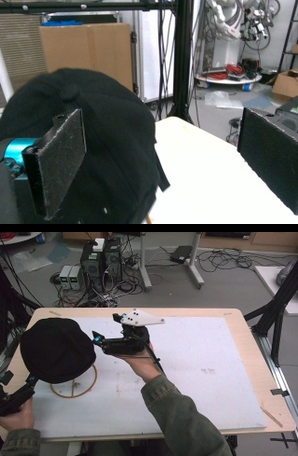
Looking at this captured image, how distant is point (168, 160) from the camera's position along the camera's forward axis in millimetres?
474

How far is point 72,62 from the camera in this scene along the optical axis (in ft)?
5.447

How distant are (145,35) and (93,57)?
506 millimetres

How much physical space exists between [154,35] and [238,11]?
1482mm

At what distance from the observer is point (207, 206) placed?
14.07 inches

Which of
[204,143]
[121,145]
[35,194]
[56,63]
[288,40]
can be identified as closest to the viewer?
[35,194]

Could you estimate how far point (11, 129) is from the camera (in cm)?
17.1

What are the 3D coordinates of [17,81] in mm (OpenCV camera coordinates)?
(-1436, -330, 2134)

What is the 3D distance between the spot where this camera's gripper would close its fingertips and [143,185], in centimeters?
9.6

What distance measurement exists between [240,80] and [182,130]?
2.456 metres

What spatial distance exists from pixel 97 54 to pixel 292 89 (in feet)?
6.880

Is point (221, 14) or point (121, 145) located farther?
point (221, 14)

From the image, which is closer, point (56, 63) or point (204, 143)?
point (204, 143)

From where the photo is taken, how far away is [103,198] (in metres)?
0.169

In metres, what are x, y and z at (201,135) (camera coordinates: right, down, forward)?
(0.145, 0.066, 0.567)

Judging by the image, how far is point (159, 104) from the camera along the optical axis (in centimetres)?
137.3

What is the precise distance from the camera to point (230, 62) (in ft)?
9.778

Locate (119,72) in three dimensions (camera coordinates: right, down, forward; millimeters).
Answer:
(-280, -376, 1916)

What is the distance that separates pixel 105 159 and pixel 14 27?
238.6 cm

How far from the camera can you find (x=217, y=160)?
47.1 centimetres

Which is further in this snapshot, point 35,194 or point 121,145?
point 121,145

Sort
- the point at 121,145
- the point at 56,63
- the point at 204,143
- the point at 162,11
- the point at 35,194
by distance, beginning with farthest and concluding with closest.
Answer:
the point at 56,63
the point at 162,11
the point at 204,143
the point at 121,145
the point at 35,194

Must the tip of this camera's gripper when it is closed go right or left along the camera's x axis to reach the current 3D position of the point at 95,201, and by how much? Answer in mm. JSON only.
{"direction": "left", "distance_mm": 49}

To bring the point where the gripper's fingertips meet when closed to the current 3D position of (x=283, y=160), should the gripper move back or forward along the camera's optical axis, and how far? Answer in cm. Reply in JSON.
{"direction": "back", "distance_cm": 3.7}

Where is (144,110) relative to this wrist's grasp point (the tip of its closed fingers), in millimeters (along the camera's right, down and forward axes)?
(-9, -8, 93)

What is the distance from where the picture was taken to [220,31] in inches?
102.90

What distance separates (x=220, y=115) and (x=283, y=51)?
1.416m
